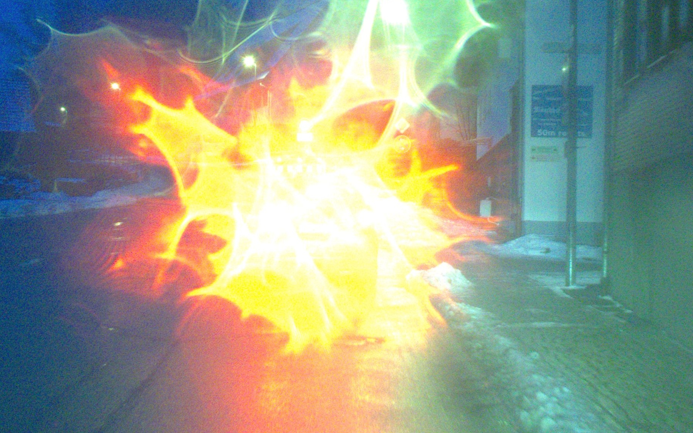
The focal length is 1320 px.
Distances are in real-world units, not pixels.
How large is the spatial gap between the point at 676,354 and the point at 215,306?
7.19 metres

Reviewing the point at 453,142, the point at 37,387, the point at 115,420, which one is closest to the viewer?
the point at 115,420

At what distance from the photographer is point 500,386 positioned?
9.87m

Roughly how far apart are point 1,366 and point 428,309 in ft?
20.2

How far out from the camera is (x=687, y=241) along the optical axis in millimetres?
11899

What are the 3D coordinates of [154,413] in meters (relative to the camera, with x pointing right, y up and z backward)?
(-1.31, -1.34, -9.00)

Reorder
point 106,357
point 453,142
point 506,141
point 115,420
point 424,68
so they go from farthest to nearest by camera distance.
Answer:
point 424,68, point 453,142, point 506,141, point 106,357, point 115,420

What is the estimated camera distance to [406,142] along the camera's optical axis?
44.6m

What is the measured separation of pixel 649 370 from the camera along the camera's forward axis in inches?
402

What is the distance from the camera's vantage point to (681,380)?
386 inches

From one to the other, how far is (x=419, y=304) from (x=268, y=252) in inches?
90.8

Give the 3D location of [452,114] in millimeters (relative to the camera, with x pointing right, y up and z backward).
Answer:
(4088, 3923, -51048)

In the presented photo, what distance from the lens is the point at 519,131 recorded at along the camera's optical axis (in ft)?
102

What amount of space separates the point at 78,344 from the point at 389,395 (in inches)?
159

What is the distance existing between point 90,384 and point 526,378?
3420 mm

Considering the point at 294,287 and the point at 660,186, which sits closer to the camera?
the point at 660,186

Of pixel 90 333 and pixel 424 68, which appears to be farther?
pixel 424 68

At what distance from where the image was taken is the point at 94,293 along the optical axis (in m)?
17.8

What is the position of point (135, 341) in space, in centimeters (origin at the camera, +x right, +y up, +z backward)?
(-206, -122, -1286)

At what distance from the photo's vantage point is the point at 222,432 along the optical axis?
27.6ft

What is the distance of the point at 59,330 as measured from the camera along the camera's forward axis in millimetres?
13924

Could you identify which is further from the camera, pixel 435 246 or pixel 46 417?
pixel 435 246

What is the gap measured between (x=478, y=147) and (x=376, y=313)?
29286mm
